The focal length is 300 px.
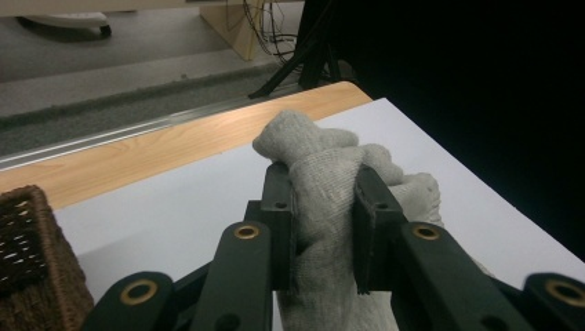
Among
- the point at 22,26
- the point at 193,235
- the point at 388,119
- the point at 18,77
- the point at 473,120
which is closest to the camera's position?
the point at 193,235

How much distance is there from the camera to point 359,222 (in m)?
0.085

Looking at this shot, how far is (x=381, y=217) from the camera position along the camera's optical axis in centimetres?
7.5

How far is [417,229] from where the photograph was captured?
0.234 feet

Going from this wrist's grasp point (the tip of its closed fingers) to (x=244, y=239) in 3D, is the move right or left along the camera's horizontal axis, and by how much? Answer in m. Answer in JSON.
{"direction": "left", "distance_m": 0.020}

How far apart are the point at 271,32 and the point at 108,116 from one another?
105.4 cm

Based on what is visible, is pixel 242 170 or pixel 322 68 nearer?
pixel 242 170

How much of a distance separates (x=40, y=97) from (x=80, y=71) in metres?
0.230

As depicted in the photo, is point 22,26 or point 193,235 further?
point 22,26

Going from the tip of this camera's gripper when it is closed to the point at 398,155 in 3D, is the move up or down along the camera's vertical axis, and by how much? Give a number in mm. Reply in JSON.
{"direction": "up", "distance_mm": 27}

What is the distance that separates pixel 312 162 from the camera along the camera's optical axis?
0.304ft

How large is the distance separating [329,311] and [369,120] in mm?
535

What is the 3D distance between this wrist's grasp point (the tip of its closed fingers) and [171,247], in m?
0.282

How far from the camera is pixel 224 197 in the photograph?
15.67 inches

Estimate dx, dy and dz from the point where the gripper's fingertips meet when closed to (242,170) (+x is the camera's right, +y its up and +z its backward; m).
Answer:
(-0.082, 0.001, -0.321)

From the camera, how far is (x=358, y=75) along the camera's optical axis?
154.0cm

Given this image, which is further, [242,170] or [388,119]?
[388,119]

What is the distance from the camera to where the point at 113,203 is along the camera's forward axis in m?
0.356

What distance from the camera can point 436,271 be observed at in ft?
0.189

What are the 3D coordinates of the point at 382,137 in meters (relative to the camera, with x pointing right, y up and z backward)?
(0.170, 0.054, -0.562)

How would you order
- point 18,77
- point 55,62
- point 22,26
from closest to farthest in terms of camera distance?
point 18,77
point 55,62
point 22,26

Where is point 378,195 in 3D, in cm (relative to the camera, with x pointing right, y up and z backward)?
(2.4, -0.8, -8.3)

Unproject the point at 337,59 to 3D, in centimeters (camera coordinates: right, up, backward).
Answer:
(23.1, 54.4, -153.7)

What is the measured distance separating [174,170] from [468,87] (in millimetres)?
1065

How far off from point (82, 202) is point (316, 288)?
366mm

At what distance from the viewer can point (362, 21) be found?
1.395 meters

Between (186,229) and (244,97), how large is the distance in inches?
50.27
